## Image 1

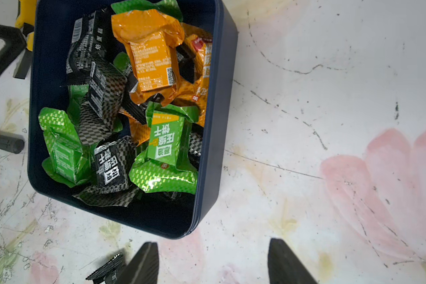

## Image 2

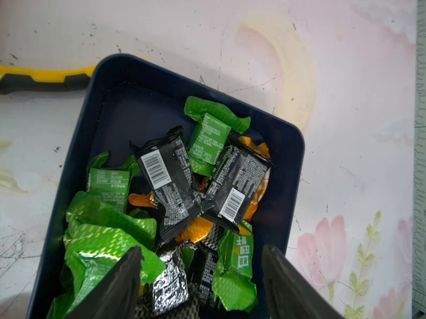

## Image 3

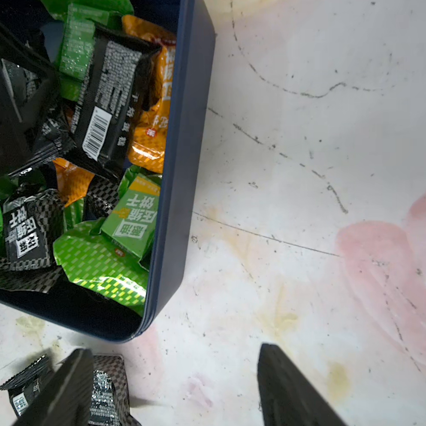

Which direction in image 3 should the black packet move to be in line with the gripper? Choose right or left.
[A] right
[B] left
A
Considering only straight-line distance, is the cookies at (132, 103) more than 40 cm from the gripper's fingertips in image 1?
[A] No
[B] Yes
A
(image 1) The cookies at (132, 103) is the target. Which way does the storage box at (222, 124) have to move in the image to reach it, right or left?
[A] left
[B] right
A
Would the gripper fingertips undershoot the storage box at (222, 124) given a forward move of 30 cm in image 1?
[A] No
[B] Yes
A
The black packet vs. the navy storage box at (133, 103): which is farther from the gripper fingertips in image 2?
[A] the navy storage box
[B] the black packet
A
